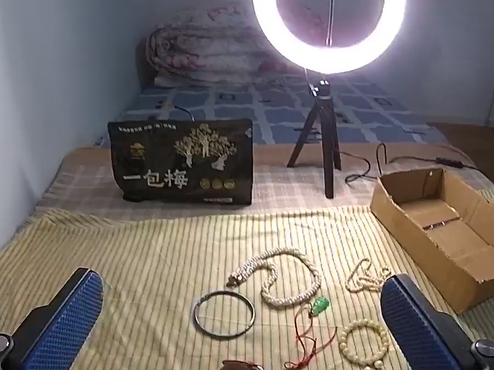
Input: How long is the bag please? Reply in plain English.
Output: Looks like 23.3 cm.
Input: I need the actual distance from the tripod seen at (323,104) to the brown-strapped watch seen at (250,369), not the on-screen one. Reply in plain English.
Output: About 44.0 cm apart.
